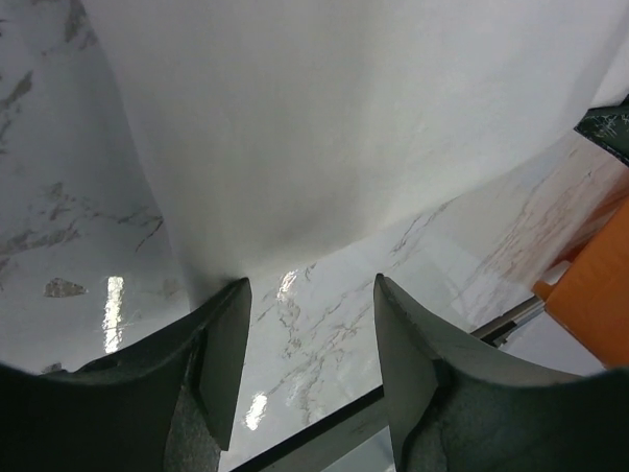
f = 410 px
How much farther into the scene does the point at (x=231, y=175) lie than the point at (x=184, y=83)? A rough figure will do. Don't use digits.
One inch.
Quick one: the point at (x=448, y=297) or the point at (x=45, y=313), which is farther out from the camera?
The point at (x=448, y=297).
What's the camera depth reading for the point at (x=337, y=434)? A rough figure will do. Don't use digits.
Sixteen inches.
